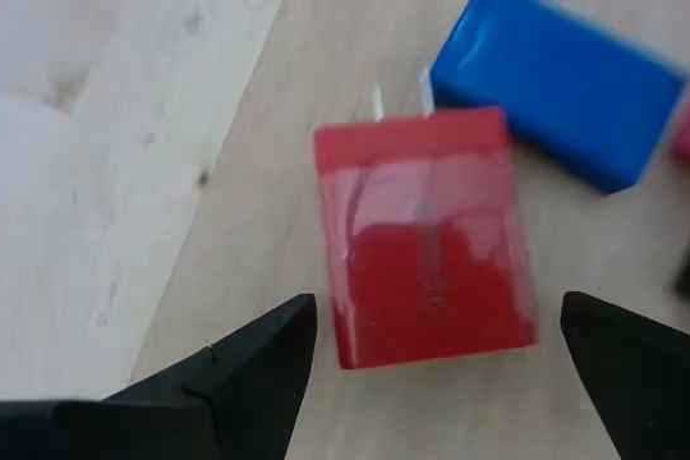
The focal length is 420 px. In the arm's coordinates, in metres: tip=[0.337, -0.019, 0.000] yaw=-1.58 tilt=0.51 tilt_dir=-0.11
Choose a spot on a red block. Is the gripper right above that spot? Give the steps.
Red block: at (428, 230)
Where the gripper would land: (437, 306)
Offset right in the image ~ -0.003 m
Offset up in the image ~ 0.018 m
Image right, in the arm's axes = (cos(yaw), sin(yaw)) = (cos(-1.58), sin(-1.58)) = (-0.009, -1.000)
Image up, in the arm's axes = (-sin(yaw), cos(yaw)) = (1.000, -0.009)
Move = offset right * image right + offset up * image up = -0.003 * (-0.009, -1.000) + 0.018 * (1.000, -0.009) = (0.018, 0.003) m
Target = tip + move = (0.337, -0.019) + (0.018, 0.003) = (0.355, -0.016) m
Length of the move = sqrt(0.018**2 + 0.003**2) = 0.018 m
Lined up (within 0.02 m)? 0.018 < 0.02, so yes
